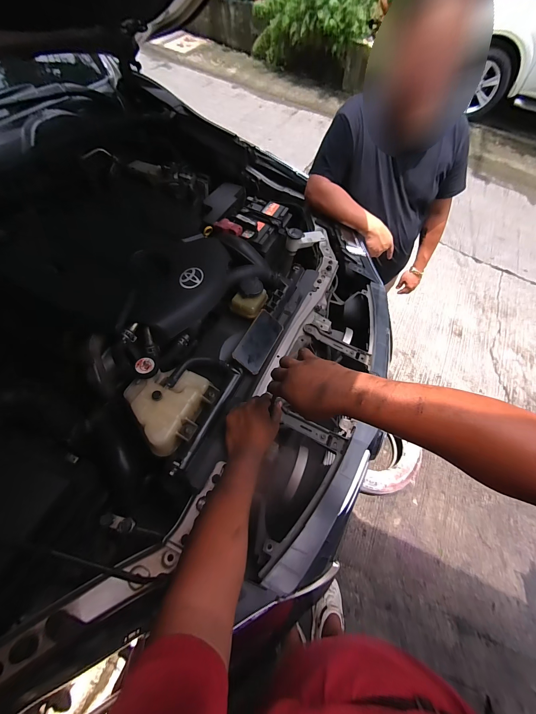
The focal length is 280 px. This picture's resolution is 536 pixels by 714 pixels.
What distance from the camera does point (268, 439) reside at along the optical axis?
0.559 meters

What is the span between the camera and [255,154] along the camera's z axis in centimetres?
107.3

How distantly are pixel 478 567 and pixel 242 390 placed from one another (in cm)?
173.0

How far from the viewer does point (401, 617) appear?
126.2cm

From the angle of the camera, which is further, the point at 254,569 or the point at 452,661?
the point at 452,661

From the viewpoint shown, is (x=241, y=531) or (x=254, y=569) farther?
(x=254, y=569)

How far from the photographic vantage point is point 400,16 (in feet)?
2.586

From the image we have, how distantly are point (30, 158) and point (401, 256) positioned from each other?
4.182 feet

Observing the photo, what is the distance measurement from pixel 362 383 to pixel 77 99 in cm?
125.8

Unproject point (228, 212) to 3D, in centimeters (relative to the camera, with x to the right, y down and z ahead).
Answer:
(-14.7, -53.1, 103.6)

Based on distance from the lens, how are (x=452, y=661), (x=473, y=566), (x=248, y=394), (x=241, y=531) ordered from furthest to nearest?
(x=473, y=566), (x=452, y=661), (x=248, y=394), (x=241, y=531)

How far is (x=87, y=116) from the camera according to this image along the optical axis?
94.9 centimetres

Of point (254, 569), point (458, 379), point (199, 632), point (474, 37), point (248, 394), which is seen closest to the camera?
point (199, 632)

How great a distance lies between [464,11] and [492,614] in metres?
2.282

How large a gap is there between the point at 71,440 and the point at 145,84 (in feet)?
4.162

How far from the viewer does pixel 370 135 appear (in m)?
0.926

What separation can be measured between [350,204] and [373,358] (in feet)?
1.767

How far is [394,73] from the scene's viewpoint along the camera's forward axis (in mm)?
846

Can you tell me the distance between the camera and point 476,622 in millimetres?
1346

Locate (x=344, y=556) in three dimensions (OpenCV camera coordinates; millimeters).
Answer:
(369, 960, 1357)

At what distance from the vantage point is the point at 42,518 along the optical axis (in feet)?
1.535

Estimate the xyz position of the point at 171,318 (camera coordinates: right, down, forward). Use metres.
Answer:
(-0.226, -0.091, 0.662)

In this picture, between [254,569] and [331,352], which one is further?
[331,352]
